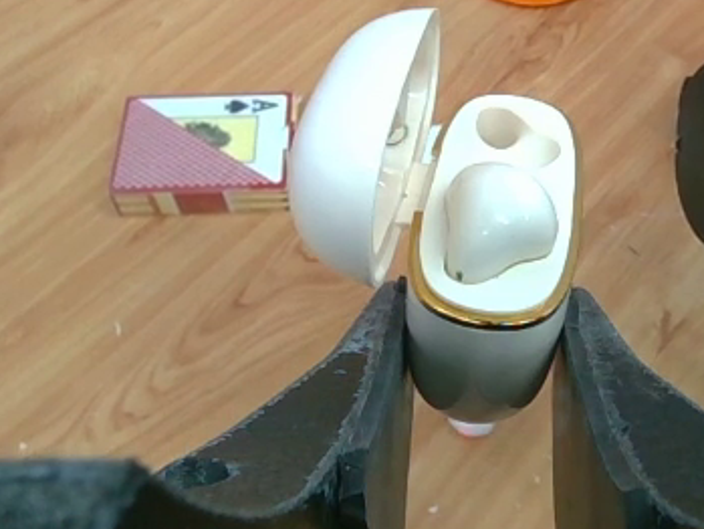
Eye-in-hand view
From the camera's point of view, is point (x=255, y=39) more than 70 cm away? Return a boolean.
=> false
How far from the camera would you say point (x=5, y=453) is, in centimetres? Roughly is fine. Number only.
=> 42
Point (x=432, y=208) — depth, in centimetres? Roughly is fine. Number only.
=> 12
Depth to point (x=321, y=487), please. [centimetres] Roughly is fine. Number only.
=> 7
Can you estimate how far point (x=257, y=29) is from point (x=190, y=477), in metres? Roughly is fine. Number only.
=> 0.49
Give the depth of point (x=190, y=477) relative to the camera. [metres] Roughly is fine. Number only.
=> 0.08
